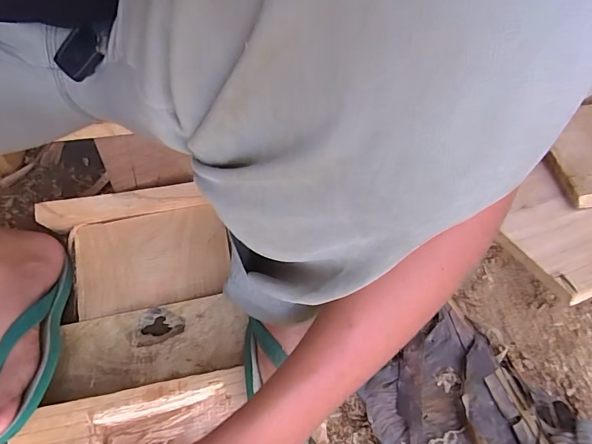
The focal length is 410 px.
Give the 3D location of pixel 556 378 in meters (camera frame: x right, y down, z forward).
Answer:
(0.294, 0.178, 0.461)

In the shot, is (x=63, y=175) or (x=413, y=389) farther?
(x=63, y=175)

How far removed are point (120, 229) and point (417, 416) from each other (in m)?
0.419

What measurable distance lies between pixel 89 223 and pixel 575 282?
576 mm

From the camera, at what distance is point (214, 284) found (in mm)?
523

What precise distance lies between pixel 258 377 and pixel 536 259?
0.341 m

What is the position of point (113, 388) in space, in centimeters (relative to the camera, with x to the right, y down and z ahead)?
(-20.8, 19.0, 46.0)

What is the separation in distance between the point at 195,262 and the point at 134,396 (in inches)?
6.85

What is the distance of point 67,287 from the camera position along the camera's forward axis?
20.26 inches

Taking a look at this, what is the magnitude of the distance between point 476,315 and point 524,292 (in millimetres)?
72

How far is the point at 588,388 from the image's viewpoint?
1.484 feet

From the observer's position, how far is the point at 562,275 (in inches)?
17.36

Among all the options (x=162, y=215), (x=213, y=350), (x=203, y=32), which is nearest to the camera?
(x=203, y=32)

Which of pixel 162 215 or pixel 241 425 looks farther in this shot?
pixel 162 215

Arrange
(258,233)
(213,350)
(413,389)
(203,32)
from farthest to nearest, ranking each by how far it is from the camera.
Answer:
(213,350)
(413,389)
(258,233)
(203,32)

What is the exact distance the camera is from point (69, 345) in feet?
1.568

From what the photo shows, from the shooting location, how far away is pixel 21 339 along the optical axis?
1.389 ft

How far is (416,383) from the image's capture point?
1.401 feet

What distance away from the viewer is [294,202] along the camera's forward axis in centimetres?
14.5

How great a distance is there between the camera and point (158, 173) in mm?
563

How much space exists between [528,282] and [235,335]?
384mm

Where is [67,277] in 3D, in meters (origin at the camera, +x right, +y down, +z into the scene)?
(-0.292, 0.072, 0.520)

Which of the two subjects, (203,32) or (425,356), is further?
(425,356)
